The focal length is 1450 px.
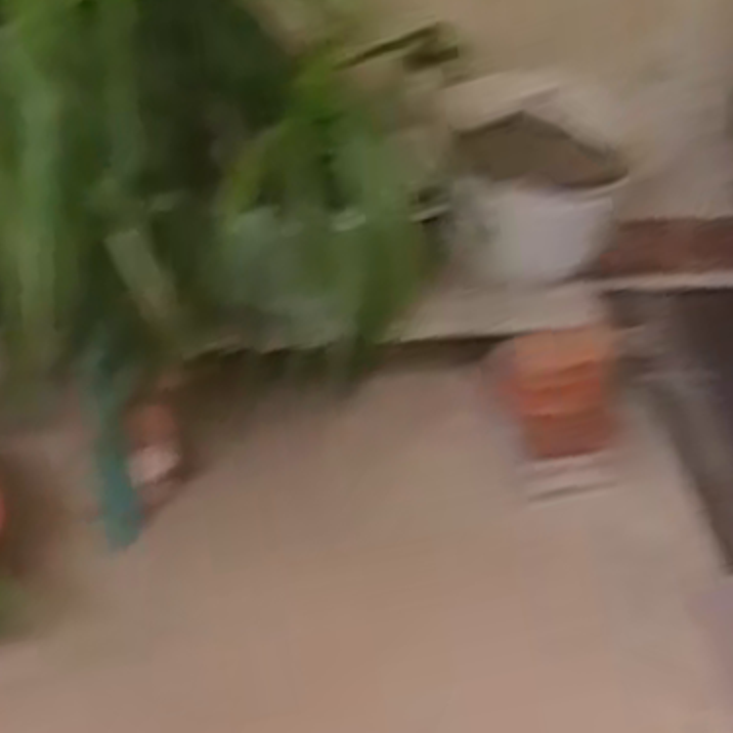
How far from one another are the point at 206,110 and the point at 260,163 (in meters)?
0.123

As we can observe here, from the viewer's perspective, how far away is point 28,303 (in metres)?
1.313

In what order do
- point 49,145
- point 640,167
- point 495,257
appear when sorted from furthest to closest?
point 640,167 > point 495,257 > point 49,145

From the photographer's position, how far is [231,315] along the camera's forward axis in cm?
159.6

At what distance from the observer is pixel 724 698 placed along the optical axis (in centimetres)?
167.7

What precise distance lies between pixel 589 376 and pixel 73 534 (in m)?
0.692

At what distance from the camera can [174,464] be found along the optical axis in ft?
5.848

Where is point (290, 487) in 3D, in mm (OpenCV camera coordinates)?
(-97, 154, 1843)

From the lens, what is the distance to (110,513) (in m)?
1.710

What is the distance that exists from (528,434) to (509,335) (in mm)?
138

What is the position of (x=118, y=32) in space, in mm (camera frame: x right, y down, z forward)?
(-216, -288, 1283)

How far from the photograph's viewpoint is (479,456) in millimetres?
1866

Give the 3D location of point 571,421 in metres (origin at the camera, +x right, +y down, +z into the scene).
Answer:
(0.261, 0.072, 1.908)

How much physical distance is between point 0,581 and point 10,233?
502 millimetres

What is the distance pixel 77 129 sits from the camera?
4.076ft

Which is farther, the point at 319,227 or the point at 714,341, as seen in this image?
the point at 714,341

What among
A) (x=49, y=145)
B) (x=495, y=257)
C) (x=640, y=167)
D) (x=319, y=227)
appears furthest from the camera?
(x=640, y=167)

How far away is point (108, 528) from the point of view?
1706mm

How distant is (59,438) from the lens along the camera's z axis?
64.68 inches

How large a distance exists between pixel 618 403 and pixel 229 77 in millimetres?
681

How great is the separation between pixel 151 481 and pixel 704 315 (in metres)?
0.758

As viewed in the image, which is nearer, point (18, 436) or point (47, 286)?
point (47, 286)

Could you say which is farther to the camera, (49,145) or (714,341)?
(714,341)
